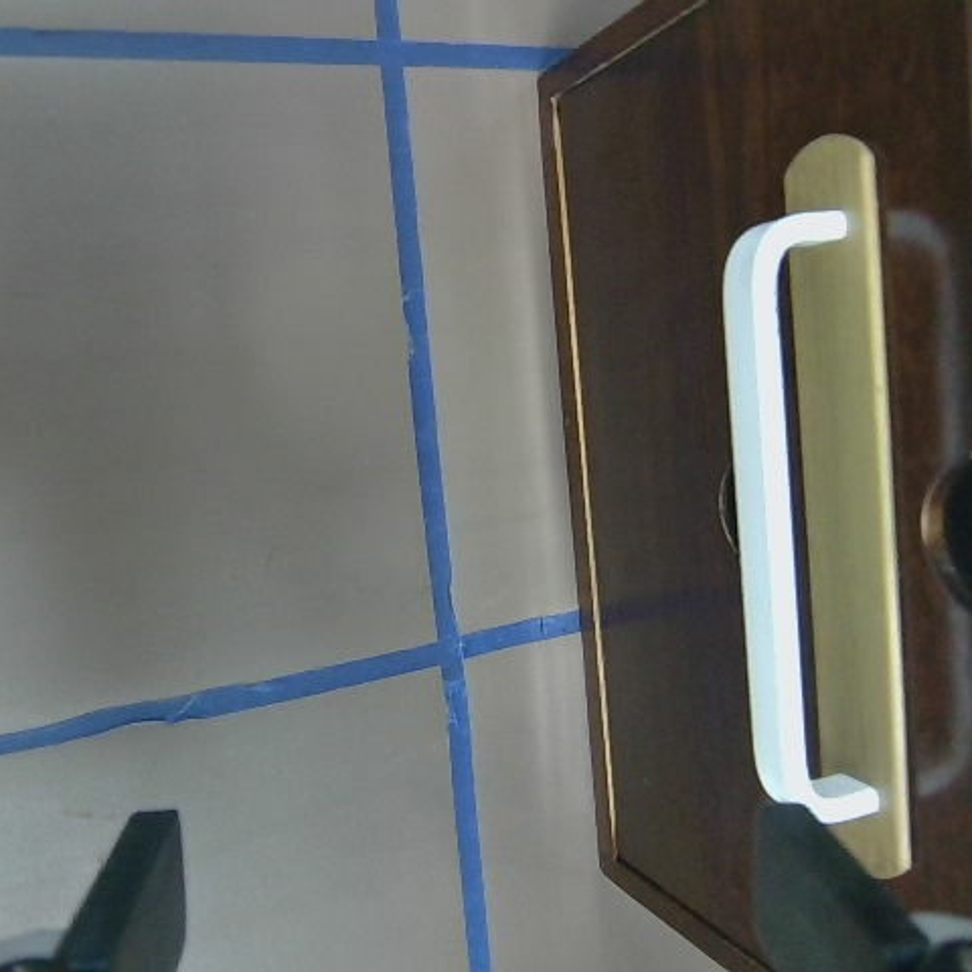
Q1. In gripper-forward terms, how far away is the white handle at column 837, row 798 from the tips (mm)?
A1. 93 mm.

Q2. hmm, the white handle at column 837, row 798... left of my hand or right?
A2. Right.

